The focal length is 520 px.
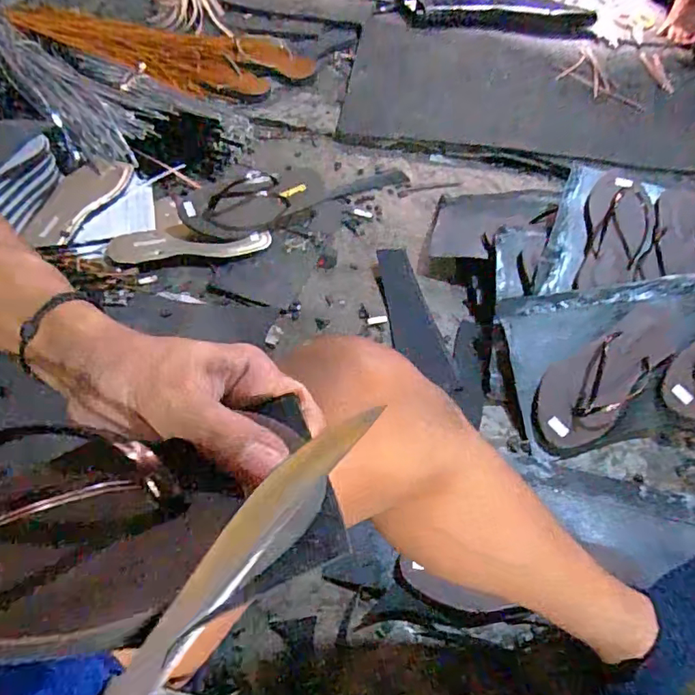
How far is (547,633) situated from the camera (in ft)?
1.622

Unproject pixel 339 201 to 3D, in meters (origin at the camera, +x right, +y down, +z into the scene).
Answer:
(-0.013, -0.253, 0.899)

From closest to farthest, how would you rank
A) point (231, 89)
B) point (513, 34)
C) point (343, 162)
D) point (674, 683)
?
1. point (674, 683)
2. point (343, 162)
3. point (231, 89)
4. point (513, 34)

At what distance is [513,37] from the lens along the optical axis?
51.08 inches

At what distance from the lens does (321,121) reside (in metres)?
1.058

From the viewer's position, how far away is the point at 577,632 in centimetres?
41.4

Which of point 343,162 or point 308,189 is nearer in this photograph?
point 308,189

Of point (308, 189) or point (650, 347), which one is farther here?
point (308, 189)

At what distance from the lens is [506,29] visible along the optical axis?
1.308 m

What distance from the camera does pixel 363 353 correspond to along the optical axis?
288 mm

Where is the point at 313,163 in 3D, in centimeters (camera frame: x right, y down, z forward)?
(-6.5, -34.9, 98.3)

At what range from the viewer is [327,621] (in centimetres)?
50.8

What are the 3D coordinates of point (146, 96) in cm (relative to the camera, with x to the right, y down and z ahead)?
(-37.6, -47.0, 97.7)

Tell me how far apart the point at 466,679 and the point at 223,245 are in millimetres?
655

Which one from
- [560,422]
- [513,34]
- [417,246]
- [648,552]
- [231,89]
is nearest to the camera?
[648,552]

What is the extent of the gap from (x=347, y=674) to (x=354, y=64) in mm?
1202

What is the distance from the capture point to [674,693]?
0.462m

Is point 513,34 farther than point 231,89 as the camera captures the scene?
Yes

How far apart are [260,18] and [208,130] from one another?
1.619 ft

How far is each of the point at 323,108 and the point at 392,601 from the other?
3.134 feet

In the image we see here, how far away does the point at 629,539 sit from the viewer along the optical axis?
54.2 cm

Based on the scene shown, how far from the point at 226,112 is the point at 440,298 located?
1.896 ft

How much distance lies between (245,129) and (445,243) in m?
0.443
